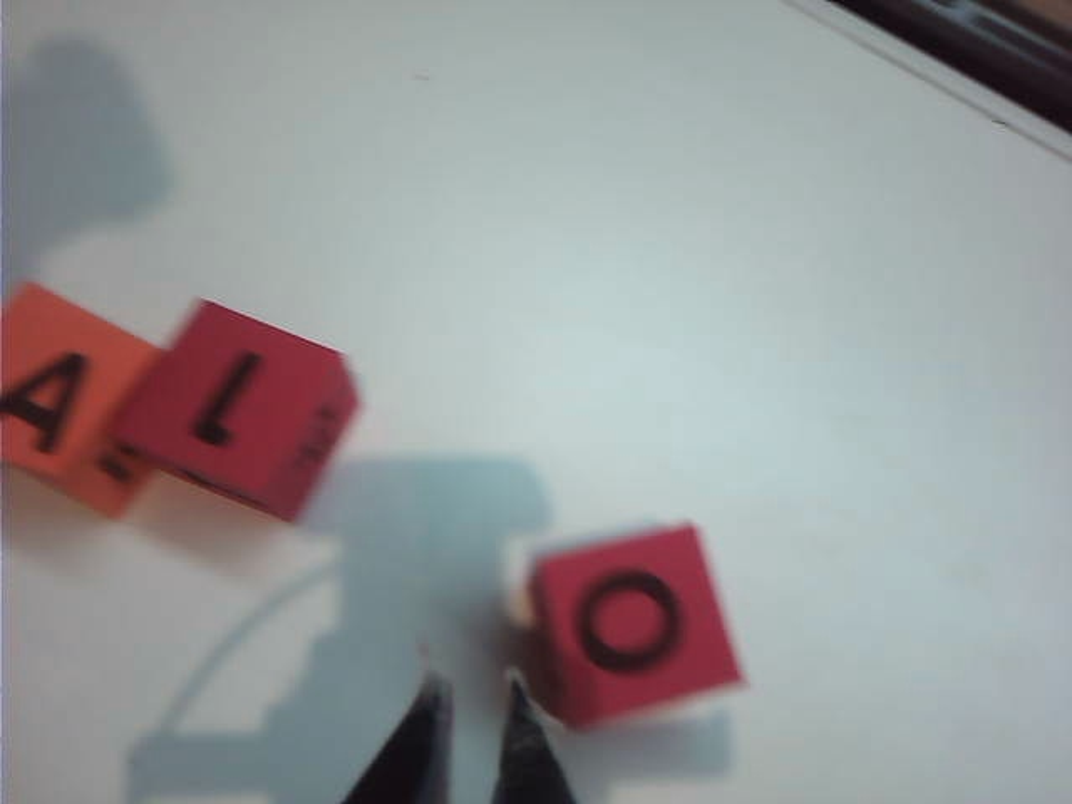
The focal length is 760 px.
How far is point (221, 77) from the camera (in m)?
0.332
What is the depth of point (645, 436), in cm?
29.3
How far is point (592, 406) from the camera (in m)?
0.296
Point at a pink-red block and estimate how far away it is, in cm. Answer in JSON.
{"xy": [633, 637], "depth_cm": 21.7}
